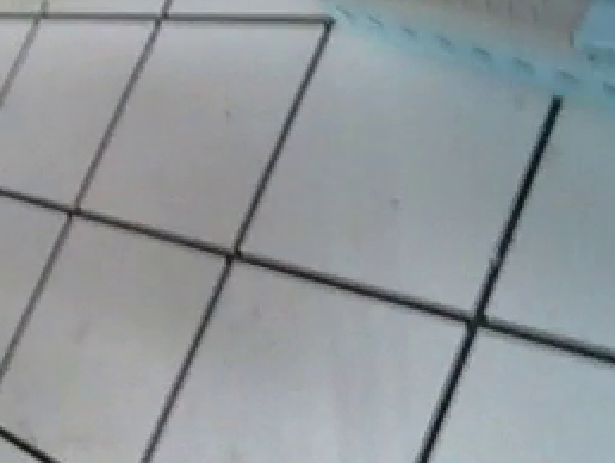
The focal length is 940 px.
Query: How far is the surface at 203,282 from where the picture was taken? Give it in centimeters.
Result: 35.6 cm
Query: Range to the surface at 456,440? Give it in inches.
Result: 11.0 in
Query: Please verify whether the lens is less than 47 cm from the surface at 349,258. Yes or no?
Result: Yes
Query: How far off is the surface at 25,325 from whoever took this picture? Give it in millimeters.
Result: 402 mm
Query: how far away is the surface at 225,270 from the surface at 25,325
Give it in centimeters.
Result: 10.8 cm
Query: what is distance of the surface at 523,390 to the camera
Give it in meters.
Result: 0.277 m
